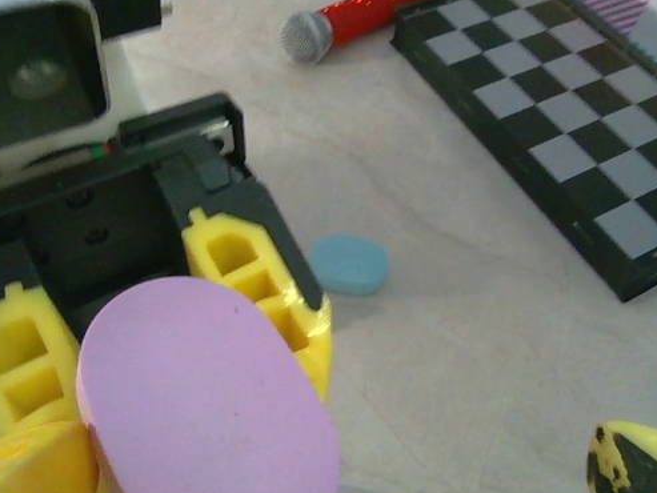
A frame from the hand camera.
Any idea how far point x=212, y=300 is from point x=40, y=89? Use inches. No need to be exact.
I'd say 2 in.
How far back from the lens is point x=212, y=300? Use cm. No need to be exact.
Roughly 11 cm.
